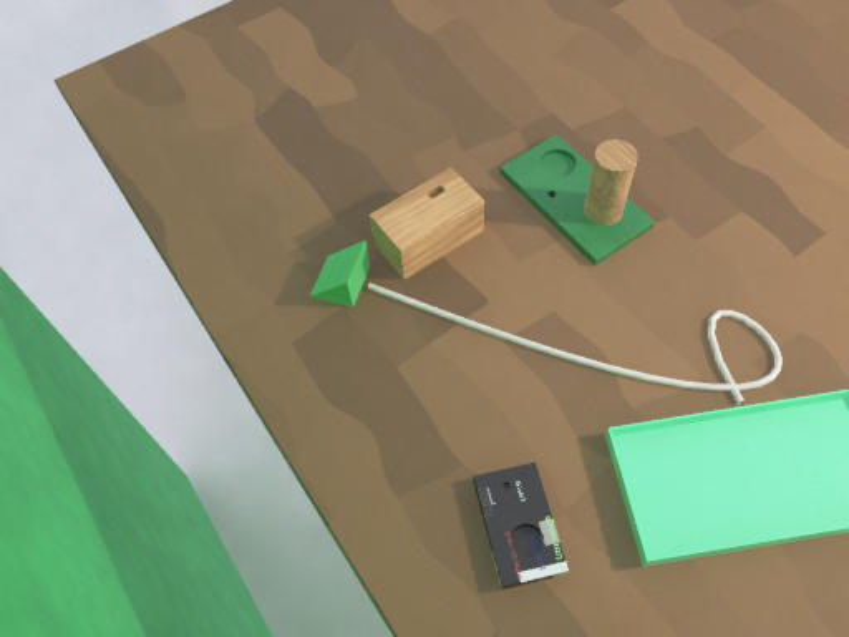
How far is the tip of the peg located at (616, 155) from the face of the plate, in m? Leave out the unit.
0.069
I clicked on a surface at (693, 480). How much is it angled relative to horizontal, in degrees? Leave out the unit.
0
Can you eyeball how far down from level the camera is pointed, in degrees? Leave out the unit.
59
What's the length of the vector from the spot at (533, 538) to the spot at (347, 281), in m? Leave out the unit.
0.236
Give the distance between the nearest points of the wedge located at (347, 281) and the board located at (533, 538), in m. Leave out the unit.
0.175
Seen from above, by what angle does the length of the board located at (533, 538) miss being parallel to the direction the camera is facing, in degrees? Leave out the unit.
8
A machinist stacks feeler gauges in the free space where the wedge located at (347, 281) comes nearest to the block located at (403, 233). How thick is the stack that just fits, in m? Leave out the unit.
0.015
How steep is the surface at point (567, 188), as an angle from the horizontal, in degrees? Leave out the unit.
0
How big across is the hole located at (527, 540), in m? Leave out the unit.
0.023
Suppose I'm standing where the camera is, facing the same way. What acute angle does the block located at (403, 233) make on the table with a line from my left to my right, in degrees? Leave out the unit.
36
